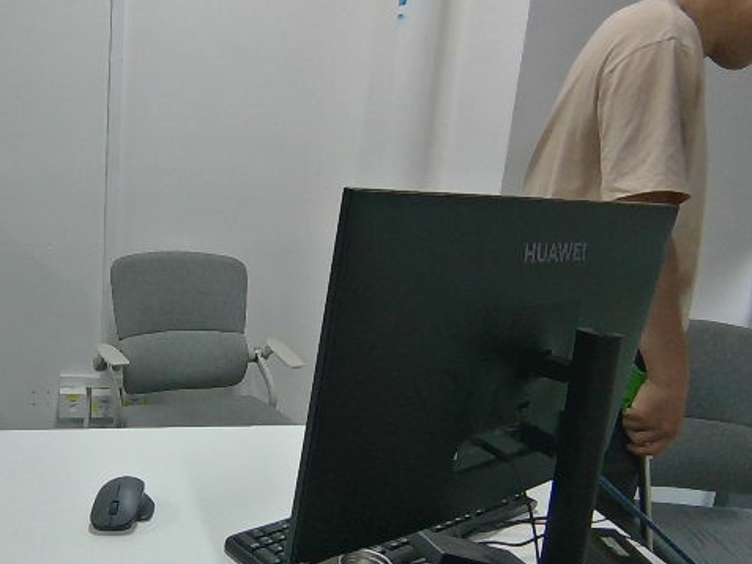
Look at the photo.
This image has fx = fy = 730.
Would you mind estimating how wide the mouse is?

The mouse: about 7.2 cm.

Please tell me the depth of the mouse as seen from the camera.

About 90.4 cm from the camera.

